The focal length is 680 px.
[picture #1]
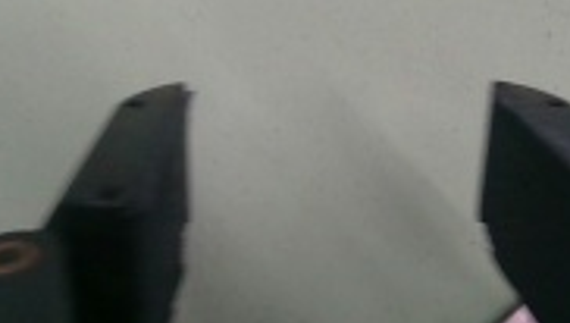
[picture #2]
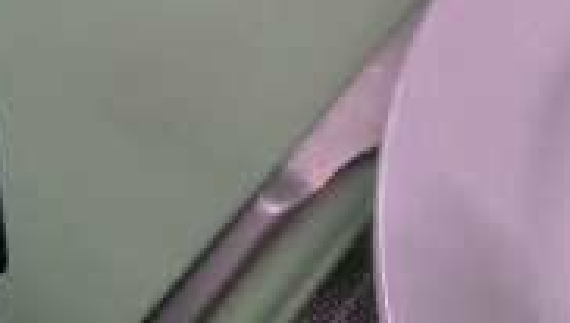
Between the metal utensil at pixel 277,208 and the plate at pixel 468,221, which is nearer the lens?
It's the plate.
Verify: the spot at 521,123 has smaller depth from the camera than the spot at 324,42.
yes
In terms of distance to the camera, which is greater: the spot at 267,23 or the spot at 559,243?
The spot at 267,23 is further.
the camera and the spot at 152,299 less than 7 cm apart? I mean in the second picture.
no
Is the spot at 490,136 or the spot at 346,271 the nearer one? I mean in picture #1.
The spot at 490,136, by the look of it.
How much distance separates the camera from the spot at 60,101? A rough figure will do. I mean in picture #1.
It's about 16 cm away.
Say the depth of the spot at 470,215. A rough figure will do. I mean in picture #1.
It's about 15 cm away.
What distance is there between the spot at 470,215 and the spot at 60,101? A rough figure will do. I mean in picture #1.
About 10 cm apart.
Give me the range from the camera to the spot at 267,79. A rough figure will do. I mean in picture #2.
Its depth is about 18 cm.
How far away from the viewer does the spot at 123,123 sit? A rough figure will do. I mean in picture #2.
The spot at 123,123 sits about 18 cm away.
